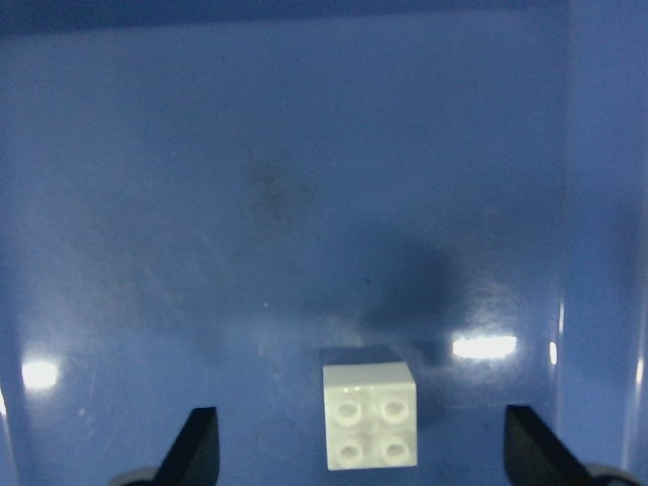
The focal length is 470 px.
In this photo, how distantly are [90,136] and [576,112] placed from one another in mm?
171

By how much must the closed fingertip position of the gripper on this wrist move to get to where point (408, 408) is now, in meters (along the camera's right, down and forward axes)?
(0.016, 0.000, 0.003)

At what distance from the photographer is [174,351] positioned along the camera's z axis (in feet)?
0.588

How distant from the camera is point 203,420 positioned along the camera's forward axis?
13.3 cm

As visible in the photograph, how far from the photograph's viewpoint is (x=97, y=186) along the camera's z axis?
0.169m

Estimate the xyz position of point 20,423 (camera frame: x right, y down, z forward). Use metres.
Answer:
(-0.120, 0.070, 0.183)

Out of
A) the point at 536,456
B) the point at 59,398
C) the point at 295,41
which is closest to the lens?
the point at 536,456

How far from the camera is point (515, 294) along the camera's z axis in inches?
6.97

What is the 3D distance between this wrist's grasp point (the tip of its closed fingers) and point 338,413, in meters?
0.009

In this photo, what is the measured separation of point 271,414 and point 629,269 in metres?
0.123

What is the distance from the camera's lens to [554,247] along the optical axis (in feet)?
0.572

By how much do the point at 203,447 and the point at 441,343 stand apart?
0.316 ft

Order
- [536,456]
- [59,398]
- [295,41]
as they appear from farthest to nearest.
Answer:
[59,398] → [295,41] → [536,456]

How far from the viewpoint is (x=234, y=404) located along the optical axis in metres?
0.183

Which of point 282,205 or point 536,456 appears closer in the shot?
point 536,456

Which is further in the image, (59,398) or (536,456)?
(59,398)

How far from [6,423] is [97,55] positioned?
144 millimetres

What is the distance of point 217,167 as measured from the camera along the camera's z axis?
0.552 feet

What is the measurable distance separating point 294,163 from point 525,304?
0.102 metres

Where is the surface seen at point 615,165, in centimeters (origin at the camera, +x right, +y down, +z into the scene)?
(9.6, -2.6, 15.5)

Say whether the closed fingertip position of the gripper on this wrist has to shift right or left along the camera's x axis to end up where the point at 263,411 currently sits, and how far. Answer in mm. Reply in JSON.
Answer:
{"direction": "left", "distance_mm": 37}

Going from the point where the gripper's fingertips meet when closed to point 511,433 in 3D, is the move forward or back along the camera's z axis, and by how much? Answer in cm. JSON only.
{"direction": "back", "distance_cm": 2.9}

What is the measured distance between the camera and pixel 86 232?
0.171m

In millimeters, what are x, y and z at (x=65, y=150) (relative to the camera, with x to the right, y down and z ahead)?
(-93, -34, 167)

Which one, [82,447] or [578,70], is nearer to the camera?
[578,70]

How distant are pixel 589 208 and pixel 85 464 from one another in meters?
0.215

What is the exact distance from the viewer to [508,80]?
16.4cm
